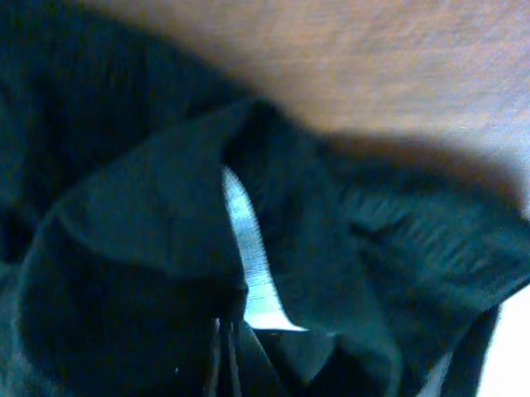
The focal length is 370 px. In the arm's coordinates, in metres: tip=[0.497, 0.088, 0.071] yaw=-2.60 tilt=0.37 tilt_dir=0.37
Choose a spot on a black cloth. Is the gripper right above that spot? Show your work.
Black cloth: pixel (57, 134)
Going straight down, the gripper lands at: (281, 234)
Error right in the picture ~ -0.110 m
Error up in the picture ~ 0.035 m
Picture right, in the arm's axes = (cos(yaw), sin(yaw)) = (cos(-2.60), sin(-2.60)) = (-0.857, -0.516)
Picture up, in the arm's axes = (-sin(yaw), cos(yaw)) = (0.516, -0.857)
Move = error right * picture right + error up * picture up = -0.110 * (-0.857, -0.516) + 0.035 * (0.516, -0.857) = (0.112, 0.027) m
New position = tip + move = (0.497, 0.088) + (0.112, 0.027) = (0.609, 0.115) m
Length of the move = sqrt(0.112**2 + 0.027**2) = 0.115 m
Lined up (within 0.02 m)? 0.115 >= 0.02, so no
